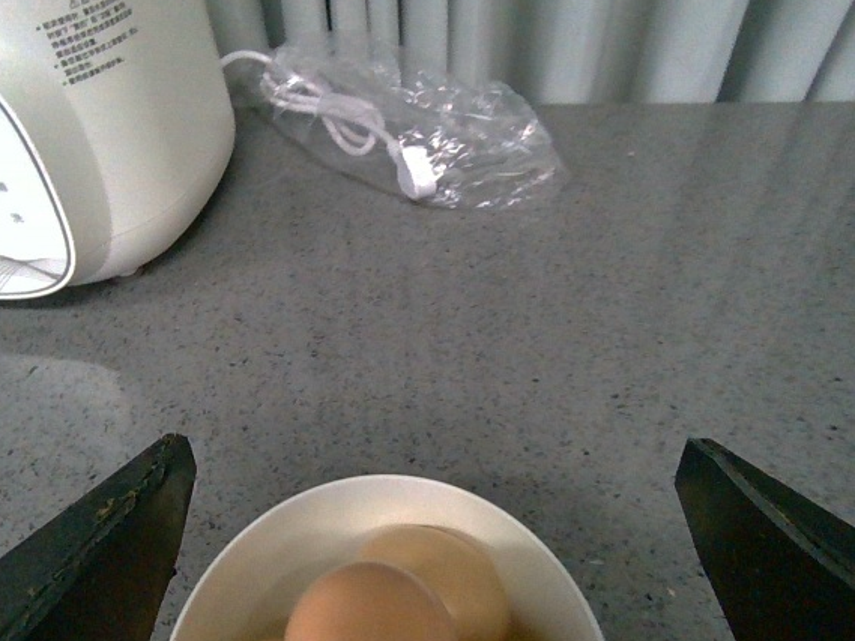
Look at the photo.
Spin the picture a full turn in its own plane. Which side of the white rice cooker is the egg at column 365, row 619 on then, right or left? Right
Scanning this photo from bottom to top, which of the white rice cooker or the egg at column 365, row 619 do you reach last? The white rice cooker
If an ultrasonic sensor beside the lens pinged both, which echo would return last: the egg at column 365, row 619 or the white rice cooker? The white rice cooker
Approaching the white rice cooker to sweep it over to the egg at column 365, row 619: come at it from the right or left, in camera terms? Left
